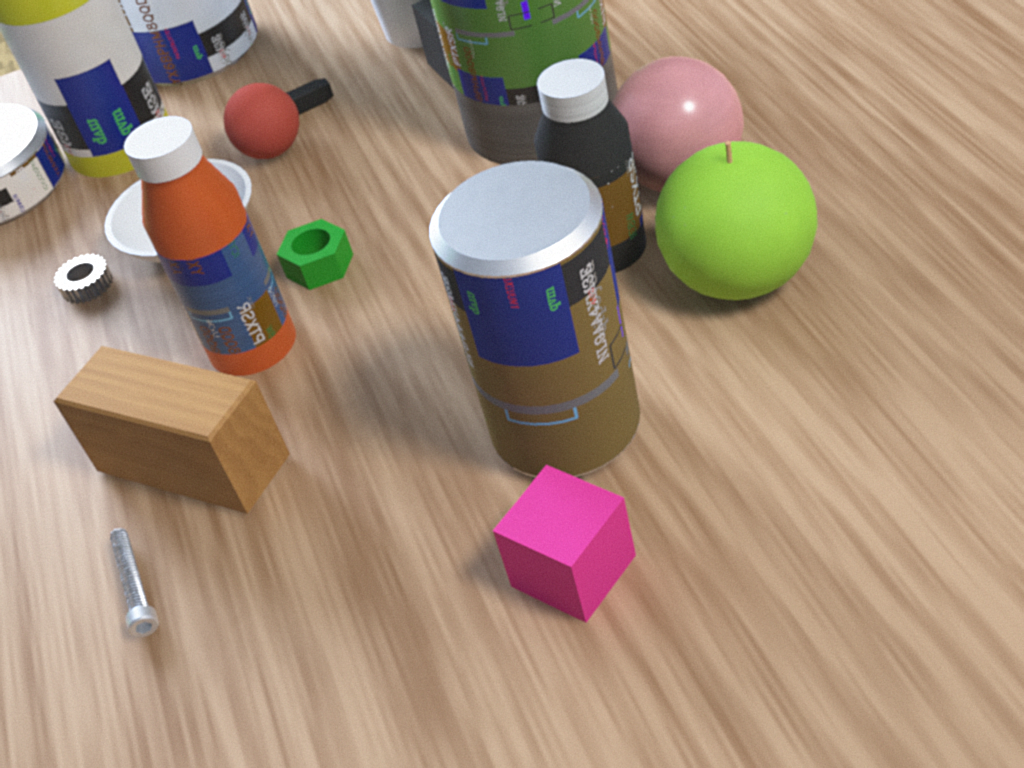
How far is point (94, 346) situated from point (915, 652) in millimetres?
431

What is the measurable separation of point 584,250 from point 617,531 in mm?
108

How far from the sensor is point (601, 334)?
0.519 m

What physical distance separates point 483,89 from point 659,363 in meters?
0.190

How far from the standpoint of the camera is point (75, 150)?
2.594 ft

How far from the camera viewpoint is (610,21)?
813mm

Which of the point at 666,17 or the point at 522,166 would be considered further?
the point at 666,17

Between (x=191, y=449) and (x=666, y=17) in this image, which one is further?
(x=666, y=17)

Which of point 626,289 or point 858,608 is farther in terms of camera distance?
point 626,289

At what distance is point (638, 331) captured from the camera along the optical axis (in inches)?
24.46

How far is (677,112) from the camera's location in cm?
63.7

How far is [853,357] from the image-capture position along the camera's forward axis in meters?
0.584

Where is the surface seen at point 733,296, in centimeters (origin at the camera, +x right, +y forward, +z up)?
(9.9, 60.2, 3.9)

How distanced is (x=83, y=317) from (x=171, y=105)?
0.637 ft

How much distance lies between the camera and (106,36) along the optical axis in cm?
75.1

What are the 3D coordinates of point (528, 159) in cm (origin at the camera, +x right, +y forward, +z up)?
(0.9, 72.3, 12.0)

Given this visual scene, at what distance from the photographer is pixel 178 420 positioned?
0.564 metres
